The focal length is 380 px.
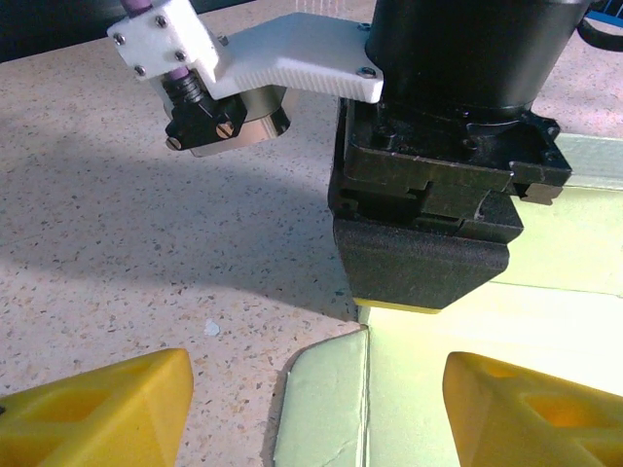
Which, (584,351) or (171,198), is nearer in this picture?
(584,351)

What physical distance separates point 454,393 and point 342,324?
0.121 meters

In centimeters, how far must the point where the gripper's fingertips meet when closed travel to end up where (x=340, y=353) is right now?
10.6

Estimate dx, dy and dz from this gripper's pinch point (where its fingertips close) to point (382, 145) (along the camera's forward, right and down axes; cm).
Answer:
(0.2, 1.6, -5.6)

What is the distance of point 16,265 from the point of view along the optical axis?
0.750 feet

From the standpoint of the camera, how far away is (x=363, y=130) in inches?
3.91

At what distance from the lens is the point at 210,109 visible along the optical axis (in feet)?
0.397

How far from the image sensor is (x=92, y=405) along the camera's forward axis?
0.071 meters

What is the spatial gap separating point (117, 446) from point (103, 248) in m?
0.204

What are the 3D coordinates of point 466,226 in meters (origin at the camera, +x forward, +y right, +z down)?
(0.112, 0.046, -0.002)

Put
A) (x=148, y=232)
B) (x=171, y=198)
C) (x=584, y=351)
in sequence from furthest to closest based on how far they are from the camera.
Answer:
(x=171, y=198) > (x=148, y=232) > (x=584, y=351)

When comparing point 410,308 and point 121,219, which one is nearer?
point 410,308

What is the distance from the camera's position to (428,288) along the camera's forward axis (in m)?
0.132

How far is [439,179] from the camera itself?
3.81 inches

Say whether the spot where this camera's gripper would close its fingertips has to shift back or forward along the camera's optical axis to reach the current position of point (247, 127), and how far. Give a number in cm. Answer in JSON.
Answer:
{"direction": "forward", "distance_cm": 3.3}

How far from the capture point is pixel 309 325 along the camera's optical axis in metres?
0.205

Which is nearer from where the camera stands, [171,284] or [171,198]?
[171,284]

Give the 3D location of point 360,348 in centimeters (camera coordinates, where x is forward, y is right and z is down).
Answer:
(19.7, 2.6, 6.0)

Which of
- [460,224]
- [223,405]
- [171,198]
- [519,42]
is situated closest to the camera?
[519,42]

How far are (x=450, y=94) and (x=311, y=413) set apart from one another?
0.479 ft

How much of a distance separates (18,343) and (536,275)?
0.273 metres

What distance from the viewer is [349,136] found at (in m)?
0.097

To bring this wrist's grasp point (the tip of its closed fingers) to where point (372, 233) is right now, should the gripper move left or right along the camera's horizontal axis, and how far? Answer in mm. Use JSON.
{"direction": "right", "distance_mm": 18}

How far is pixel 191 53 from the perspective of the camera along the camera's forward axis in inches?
4.13

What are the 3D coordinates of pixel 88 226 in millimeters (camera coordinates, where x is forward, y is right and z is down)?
(251, -149, -4)

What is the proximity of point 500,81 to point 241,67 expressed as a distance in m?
0.072

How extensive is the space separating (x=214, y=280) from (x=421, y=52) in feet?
0.555
